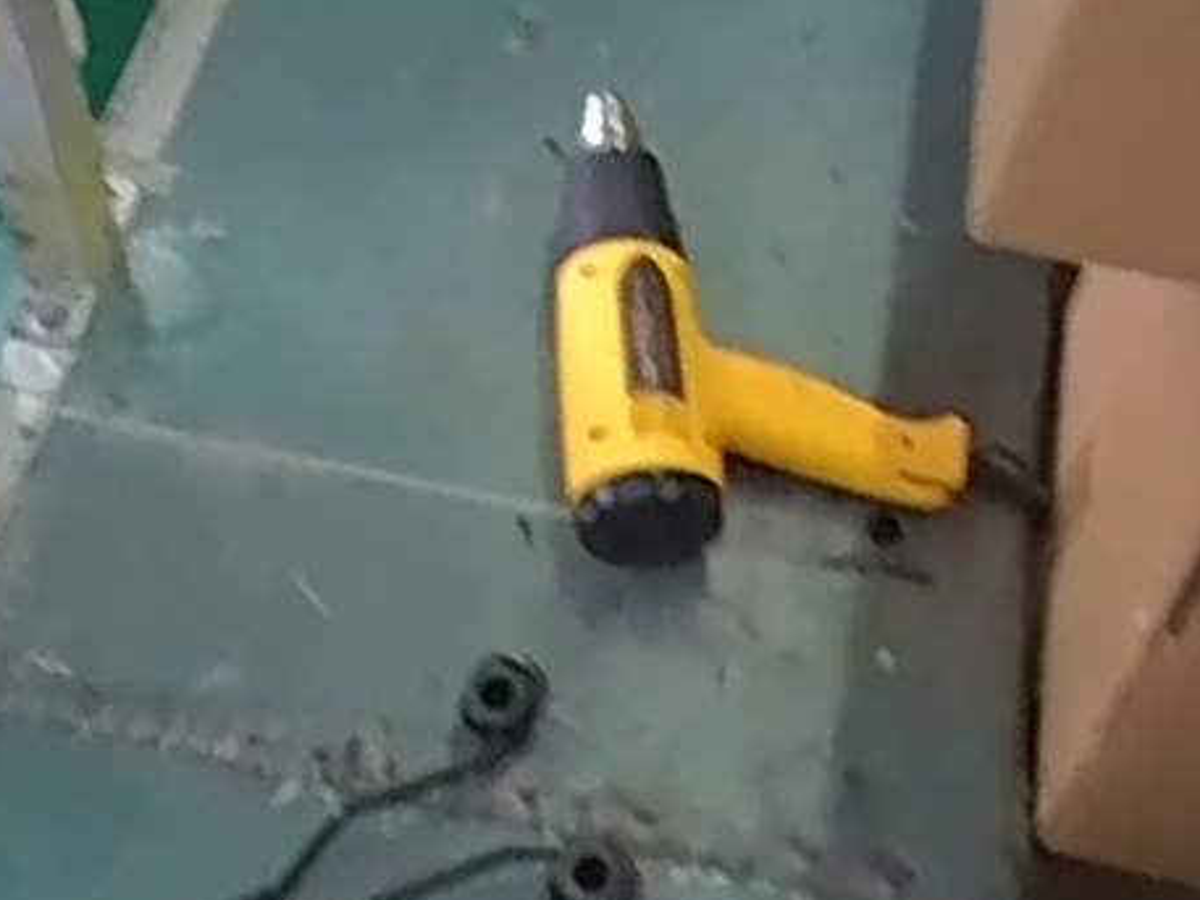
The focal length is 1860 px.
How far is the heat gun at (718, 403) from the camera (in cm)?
98.5
